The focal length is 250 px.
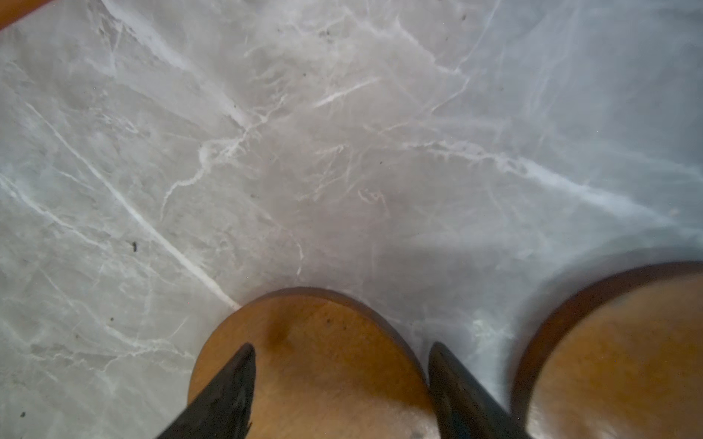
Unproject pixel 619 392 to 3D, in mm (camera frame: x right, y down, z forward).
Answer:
(84, 51, 83)

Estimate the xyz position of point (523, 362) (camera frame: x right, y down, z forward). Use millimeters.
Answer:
(64, 50, 97)

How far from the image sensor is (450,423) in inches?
3.22

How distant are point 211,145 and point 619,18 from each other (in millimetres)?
165

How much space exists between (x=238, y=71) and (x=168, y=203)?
0.070m

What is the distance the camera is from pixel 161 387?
12.7 centimetres

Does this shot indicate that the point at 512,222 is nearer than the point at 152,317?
Yes

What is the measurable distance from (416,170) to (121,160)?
15.0cm

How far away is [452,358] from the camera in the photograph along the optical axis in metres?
0.084

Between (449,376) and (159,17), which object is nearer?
(449,376)

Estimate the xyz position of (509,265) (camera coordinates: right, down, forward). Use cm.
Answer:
(5.9, 1.6, 9.7)

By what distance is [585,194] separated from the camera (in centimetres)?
9.2

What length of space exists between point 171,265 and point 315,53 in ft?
0.385

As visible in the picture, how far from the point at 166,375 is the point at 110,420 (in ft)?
0.155

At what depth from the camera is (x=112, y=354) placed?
0.133 meters

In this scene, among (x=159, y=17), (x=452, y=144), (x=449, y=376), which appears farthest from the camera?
(x=159, y=17)

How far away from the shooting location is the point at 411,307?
0.104 meters

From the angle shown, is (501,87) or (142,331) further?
(142,331)

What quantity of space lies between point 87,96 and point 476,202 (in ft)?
0.660

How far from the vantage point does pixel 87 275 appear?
0.438 feet

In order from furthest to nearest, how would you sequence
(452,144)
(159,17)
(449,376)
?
(159,17)
(452,144)
(449,376)

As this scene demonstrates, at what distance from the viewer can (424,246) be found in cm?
10.2

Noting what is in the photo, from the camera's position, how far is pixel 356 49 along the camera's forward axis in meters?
0.104
